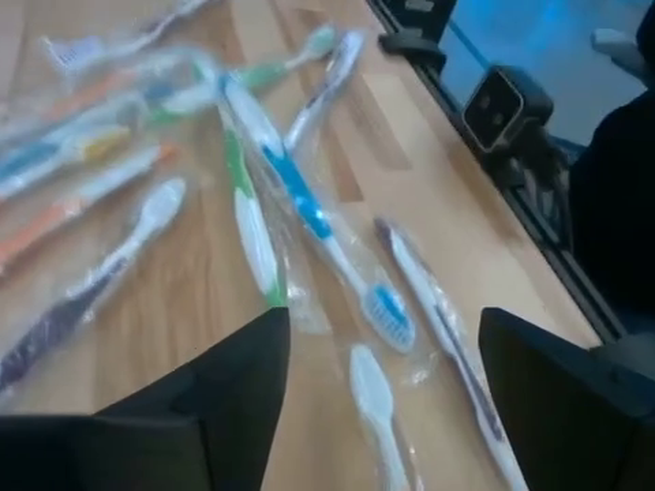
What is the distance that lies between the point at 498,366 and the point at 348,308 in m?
0.108

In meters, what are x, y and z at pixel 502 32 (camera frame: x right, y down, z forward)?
(1.169, -1.422, 2.874)

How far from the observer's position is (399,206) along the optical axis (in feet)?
0.826

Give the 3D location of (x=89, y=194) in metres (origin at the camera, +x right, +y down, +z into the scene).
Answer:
(-0.104, -0.022, 0.199)

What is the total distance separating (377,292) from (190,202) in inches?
3.97

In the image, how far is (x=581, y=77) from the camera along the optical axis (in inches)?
105.76

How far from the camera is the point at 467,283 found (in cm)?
22.5

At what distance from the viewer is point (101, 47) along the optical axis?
0.273 meters

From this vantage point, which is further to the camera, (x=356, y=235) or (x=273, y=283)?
(x=356, y=235)

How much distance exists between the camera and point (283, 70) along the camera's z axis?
1.035ft

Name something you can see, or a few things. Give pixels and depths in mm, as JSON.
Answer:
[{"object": "white toothbrush", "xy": [370, 397], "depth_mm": 161}]

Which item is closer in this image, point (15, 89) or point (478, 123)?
point (15, 89)

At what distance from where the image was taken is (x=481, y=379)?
183 mm

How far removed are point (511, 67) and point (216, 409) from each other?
29.2 centimetres

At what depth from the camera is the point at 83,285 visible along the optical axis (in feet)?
0.551

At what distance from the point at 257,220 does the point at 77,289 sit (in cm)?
7.9

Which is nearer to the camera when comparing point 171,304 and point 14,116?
point 171,304

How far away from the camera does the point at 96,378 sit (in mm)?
158
